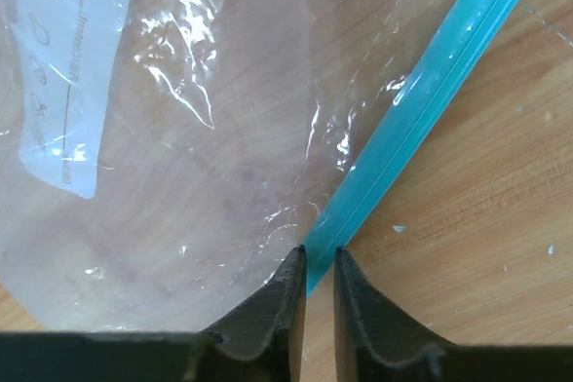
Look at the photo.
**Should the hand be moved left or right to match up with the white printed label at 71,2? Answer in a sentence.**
Relative to my fingers, the white printed label at 71,2 is on my left.

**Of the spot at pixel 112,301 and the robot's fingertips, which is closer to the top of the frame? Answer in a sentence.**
The robot's fingertips are closer to the top edge than the spot at pixel 112,301.

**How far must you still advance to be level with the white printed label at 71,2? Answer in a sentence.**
The approach-axis offset between the TCP and the white printed label at 71,2 is 7.6 cm.

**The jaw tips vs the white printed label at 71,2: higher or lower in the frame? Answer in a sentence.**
The jaw tips are lower in the frame.

